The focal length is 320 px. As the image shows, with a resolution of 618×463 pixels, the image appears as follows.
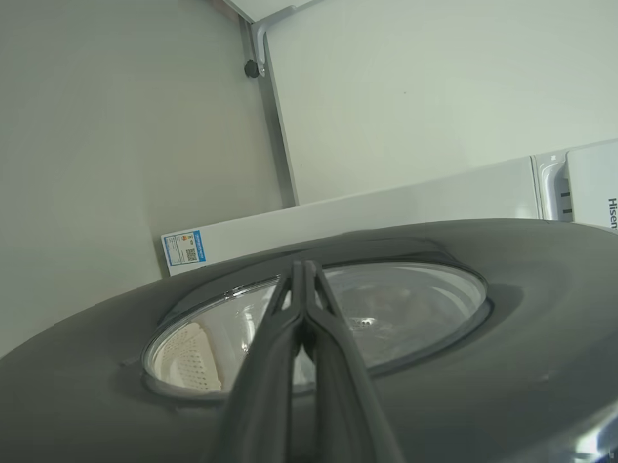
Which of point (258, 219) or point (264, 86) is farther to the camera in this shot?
point (264, 86)

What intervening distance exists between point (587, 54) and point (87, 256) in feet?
4.167

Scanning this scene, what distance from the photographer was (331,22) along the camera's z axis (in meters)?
1.070

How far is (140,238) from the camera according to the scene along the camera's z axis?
651 millimetres

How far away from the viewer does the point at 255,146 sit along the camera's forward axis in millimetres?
1147

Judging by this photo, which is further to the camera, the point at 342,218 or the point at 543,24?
the point at 543,24

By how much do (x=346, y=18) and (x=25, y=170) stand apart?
3.394 ft

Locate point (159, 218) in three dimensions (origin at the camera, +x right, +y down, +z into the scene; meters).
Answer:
(-0.341, -0.029, 0.704)

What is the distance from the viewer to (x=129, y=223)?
63.3 cm

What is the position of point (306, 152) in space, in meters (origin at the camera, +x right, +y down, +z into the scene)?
(-0.012, -0.295, 1.178)

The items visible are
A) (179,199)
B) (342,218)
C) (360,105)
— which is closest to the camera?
(342,218)

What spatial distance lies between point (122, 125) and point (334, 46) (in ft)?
2.542

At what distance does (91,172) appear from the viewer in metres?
0.572

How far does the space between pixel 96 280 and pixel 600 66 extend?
1.283 m

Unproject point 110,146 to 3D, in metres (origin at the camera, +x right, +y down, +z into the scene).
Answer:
(-0.402, -0.171, 0.615)

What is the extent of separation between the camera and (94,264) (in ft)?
1.828

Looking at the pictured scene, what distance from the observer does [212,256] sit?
0.620 metres

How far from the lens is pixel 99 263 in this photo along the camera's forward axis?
1.858 ft

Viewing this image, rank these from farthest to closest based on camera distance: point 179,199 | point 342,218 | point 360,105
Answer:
point 360,105 → point 179,199 → point 342,218

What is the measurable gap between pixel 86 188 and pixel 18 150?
117 mm

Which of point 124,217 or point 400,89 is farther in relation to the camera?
point 400,89

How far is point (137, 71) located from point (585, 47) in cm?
113.9

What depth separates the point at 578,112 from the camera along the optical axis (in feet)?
2.712
